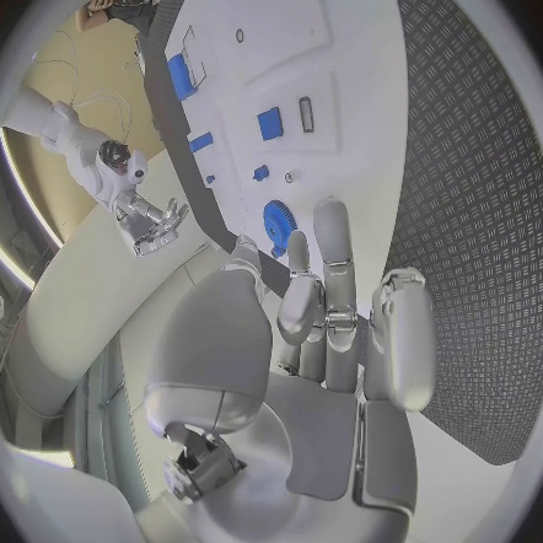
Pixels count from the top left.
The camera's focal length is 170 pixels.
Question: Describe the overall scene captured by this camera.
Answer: A pale robotic hand with jointed fingers fills the foreground, reaching toward a white surface where several blue parts are laid out. Another robotic arm and hand are visible on the left, and a dark patterned surface runs down the right side. The wide-angle lens gives the view a rounded, dark-cornered look.

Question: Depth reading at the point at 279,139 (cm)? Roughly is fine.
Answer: Roughly 15 cm.

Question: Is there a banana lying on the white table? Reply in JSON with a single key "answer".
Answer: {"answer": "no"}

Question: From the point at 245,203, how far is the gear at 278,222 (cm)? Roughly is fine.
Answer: About 10 cm.

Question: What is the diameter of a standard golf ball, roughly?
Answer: A standard golf ball is about 43 millimetres in diameter.

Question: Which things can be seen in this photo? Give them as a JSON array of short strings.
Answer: ["robotic hand", "second robotic arm and hand", "white table", "blue gear", "small blue parts", "dark textured mat", "light strip"]

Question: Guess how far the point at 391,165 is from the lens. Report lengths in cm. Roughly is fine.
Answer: Roughly 9 cm.

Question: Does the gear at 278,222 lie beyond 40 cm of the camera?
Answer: nope

